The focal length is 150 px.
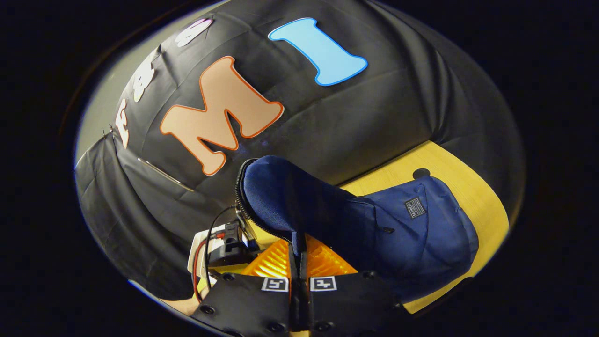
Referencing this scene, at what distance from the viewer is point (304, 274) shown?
3.02 inches

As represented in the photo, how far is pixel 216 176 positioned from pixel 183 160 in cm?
14.9

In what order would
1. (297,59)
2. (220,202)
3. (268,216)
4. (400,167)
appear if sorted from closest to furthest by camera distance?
(268,216) < (297,59) < (400,167) < (220,202)

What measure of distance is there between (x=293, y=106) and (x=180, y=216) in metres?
0.841

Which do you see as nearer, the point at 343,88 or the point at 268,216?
the point at 268,216

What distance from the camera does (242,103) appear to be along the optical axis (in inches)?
12.26

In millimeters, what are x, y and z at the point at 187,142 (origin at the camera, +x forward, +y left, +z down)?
(362, 347, -109)

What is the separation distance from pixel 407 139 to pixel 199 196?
0.785 metres

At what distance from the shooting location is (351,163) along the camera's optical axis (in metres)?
0.406

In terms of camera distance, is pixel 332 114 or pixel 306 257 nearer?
pixel 306 257

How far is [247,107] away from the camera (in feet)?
1.046

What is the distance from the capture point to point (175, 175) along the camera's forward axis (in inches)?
17.45

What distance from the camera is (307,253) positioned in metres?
0.103

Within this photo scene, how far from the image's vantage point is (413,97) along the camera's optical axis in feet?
0.874

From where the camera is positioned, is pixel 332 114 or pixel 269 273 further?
pixel 332 114

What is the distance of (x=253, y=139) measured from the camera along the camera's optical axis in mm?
368

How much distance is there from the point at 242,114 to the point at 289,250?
349 mm

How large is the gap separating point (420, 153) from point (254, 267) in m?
0.486

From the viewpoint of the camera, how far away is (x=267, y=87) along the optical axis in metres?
0.293

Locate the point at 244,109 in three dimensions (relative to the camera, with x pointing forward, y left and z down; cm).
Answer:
(32.1, 13.4, -17.6)

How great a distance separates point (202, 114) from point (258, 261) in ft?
1.363

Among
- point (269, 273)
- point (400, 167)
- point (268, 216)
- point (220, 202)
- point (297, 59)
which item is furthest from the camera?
point (220, 202)

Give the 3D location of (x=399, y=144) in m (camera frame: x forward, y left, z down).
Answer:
(0.362, -0.294, -0.095)
